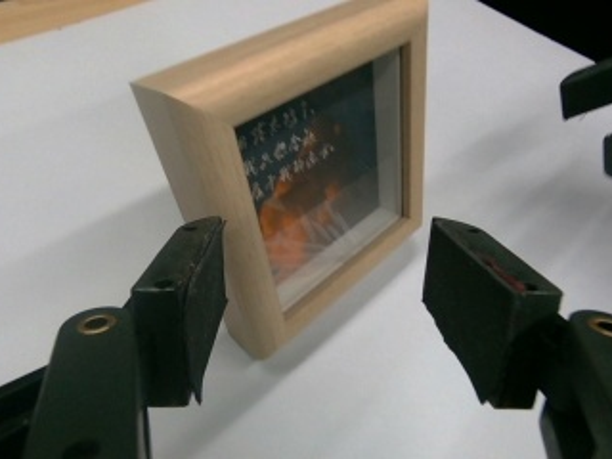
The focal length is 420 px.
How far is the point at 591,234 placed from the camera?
276 millimetres

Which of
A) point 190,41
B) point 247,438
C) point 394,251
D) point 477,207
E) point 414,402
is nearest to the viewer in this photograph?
point 247,438

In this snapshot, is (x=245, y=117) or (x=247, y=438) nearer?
(x=245, y=117)

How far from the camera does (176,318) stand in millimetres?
70

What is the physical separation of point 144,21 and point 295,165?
257 mm

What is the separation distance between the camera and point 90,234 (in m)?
0.21

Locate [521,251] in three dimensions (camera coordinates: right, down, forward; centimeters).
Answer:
(13.0, 1.3, 25.8)

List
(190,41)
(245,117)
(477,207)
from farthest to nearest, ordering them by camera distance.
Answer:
(190,41), (477,207), (245,117)

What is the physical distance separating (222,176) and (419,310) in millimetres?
142

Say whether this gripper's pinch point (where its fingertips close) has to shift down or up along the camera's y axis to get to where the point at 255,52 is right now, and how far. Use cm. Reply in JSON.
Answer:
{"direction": "up", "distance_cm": 6.4}

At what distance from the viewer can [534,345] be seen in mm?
73

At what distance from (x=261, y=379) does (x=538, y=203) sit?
219 mm

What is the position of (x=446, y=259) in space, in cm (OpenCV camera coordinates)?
(3.0, 0.6, 9.2)

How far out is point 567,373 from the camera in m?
0.07

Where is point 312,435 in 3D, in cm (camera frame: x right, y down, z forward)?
(0.3, 8.8, 17.7)

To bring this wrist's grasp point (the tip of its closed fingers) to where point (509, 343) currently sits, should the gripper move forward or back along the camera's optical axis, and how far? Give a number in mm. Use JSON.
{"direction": "back", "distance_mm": 41}

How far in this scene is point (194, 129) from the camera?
0.379 ft

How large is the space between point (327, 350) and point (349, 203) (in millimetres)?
72

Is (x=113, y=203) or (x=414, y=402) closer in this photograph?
(x=414, y=402)

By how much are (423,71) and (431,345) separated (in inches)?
5.18

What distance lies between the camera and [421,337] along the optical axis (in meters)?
0.21

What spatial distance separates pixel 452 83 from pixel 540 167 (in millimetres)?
103

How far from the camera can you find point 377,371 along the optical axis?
19.9 centimetres

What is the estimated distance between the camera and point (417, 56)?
0.18 m

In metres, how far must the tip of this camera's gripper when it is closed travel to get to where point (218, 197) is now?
0.04

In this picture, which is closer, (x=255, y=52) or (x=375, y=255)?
(x=255, y=52)

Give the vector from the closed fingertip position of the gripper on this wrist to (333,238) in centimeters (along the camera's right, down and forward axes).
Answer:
(0.9, -0.3, 8.9)
